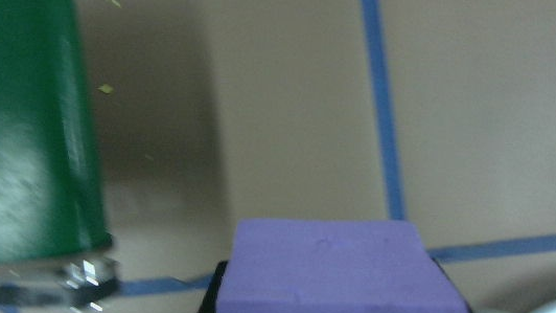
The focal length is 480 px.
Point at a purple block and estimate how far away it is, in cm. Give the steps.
Position in the image: (402, 307)
Opposite edges: (219, 289), (456, 289)
Size in pixels = 456 - 219 = 237 px
Actual size ~ 5.9 cm
Distance = focal length * actual size / size in pixels = 480 * 5.9 / 237 = 11.9 cm
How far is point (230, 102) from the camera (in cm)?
29.5
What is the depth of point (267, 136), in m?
0.295
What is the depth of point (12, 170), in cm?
22.3
